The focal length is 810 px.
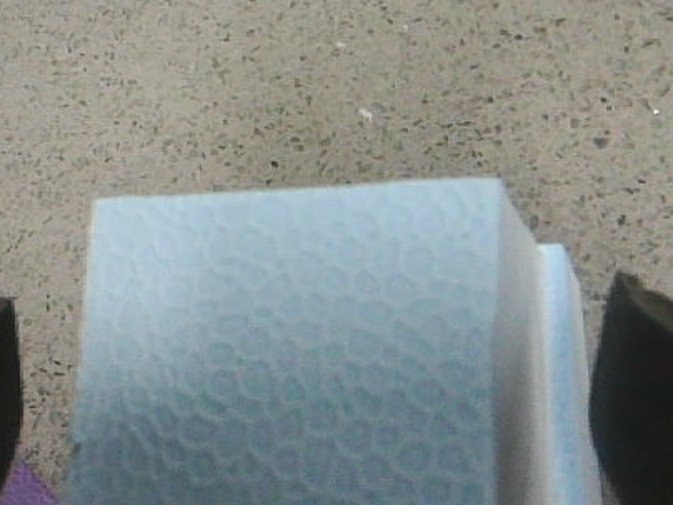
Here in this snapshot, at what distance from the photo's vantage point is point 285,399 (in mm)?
104

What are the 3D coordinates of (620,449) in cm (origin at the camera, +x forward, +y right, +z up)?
(9.8, 3.2, -2.2)

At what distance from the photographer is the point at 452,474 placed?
0.096 m

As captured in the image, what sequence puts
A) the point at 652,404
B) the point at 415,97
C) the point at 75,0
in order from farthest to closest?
the point at 75,0, the point at 415,97, the point at 652,404

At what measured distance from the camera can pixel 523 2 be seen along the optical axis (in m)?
0.230

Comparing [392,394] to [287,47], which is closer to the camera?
[392,394]

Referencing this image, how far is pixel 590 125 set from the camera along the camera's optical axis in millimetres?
219

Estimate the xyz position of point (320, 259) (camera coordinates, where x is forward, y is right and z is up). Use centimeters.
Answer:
(10.6, -0.2, -0.1)

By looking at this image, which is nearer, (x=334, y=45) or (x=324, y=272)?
(x=324, y=272)

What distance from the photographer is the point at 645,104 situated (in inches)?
8.47

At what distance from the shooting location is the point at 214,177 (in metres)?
0.254

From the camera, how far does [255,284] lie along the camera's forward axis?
10.9 cm

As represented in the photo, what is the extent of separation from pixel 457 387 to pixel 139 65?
20.8cm

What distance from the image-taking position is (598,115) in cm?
21.9

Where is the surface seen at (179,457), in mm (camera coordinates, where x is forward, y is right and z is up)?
(107, -20, -26)

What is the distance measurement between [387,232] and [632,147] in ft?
0.437

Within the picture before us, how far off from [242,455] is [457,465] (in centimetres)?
2.7

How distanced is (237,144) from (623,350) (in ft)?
0.577

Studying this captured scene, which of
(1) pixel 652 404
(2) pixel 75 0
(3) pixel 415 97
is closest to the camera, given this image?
(1) pixel 652 404

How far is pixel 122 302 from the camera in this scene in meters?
0.114

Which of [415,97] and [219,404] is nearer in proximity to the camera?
[219,404]
